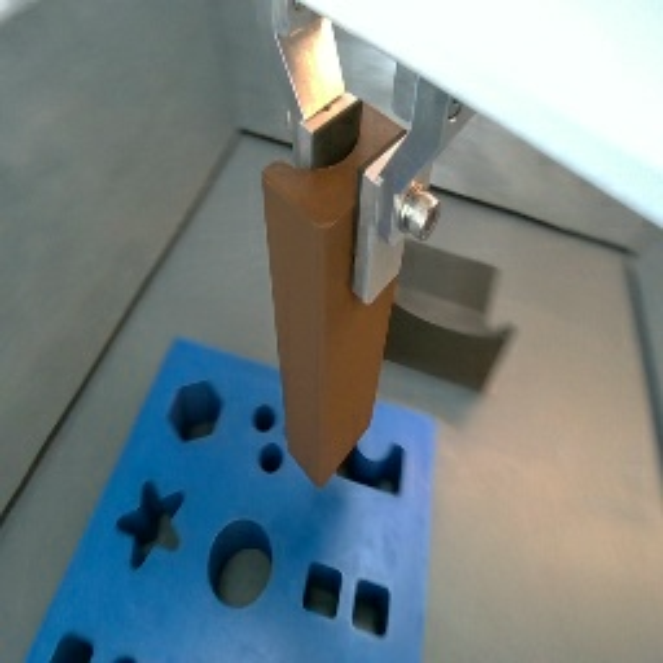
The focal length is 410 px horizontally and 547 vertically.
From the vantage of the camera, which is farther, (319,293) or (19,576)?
(19,576)

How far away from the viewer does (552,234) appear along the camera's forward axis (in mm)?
527

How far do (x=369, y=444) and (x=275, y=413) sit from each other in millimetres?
75

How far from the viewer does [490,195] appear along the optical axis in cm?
54.4

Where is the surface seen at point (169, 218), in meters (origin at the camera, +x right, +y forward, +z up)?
(-0.180, 0.473, 0.101)

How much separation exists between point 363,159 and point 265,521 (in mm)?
208

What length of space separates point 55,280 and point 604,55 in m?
0.39

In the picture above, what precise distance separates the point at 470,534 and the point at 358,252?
26.6 centimetres

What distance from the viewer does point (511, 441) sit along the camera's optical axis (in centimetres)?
37.7

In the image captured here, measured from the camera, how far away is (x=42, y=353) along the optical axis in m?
0.34

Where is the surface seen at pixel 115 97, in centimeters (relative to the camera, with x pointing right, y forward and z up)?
(-19.2, 37.1, 16.4)

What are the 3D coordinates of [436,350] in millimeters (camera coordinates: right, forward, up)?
(107, 386, -12)

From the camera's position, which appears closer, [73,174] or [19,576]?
[19,576]

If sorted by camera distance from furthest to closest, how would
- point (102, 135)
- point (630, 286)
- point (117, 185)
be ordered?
point (630, 286)
point (117, 185)
point (102, 135)

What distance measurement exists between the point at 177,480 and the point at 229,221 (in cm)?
28.0

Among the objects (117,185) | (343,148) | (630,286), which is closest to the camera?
(343,148)

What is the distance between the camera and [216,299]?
0.44 meters

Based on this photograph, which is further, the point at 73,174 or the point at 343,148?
the point at 73,174

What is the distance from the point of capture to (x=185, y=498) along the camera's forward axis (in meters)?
0.28

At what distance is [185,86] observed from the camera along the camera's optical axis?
467 mm

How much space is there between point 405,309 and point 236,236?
0.23 metres

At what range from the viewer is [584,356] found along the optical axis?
0.43 meters

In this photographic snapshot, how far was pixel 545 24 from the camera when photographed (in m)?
0.07
